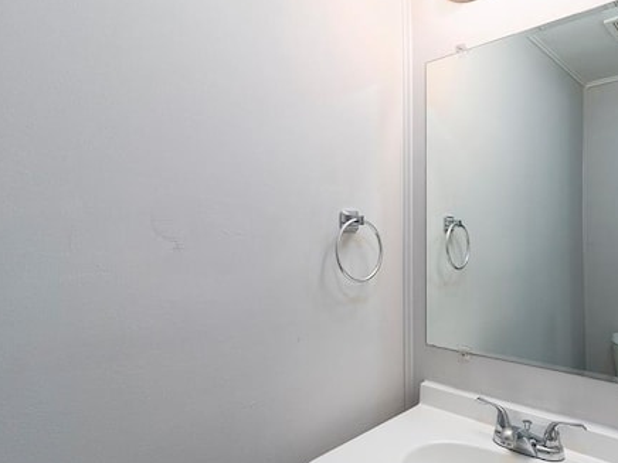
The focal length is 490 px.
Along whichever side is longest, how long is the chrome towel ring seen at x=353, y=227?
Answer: 15.3cm.
